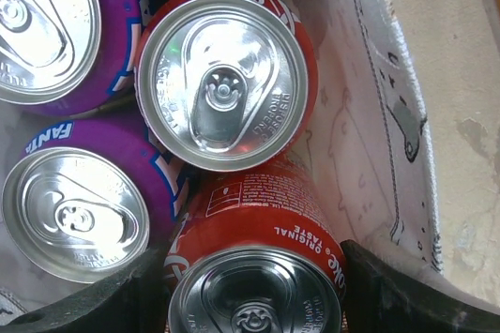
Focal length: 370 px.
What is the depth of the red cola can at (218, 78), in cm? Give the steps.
Real size ~ 5.8 cm
Endpoints: (143, 116), (307, 34)
Size in pixels = sqrt((307 - 143)**2 + (116 - 34)**2) = 183 px
Distance = focal length * real size / size in pixels = 370 * 5.8 / 183 = 11.7 cm
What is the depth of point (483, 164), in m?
0.252
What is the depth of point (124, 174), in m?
0.125
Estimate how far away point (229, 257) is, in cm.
10.2
